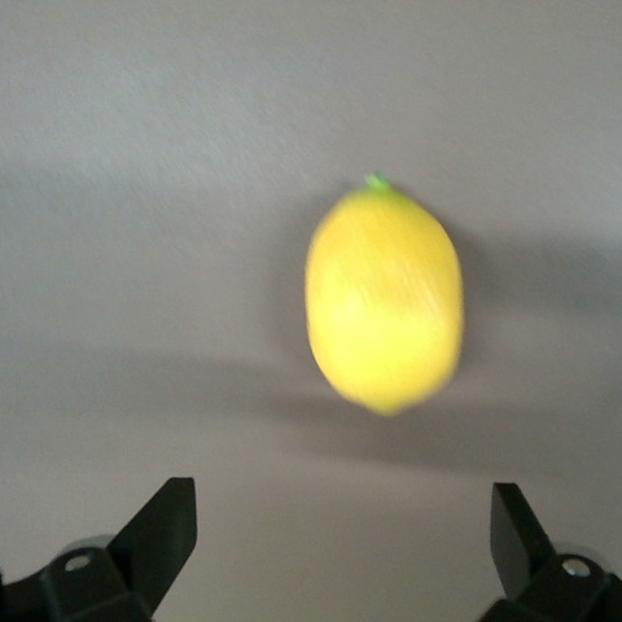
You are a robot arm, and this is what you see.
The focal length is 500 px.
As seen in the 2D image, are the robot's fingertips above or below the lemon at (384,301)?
below
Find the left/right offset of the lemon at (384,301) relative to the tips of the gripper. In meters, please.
0.013 m to the right
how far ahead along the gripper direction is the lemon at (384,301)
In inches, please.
0.5 in
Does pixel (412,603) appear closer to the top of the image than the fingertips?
no
